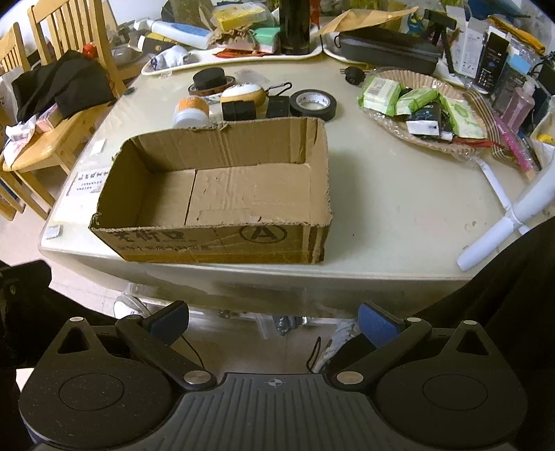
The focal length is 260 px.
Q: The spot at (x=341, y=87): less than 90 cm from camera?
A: yes
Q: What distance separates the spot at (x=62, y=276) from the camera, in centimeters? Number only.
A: 76.5
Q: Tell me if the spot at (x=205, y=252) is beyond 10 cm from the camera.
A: yes
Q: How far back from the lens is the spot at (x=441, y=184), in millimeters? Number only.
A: 298
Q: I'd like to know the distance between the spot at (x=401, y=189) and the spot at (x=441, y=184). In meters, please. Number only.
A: 0.068
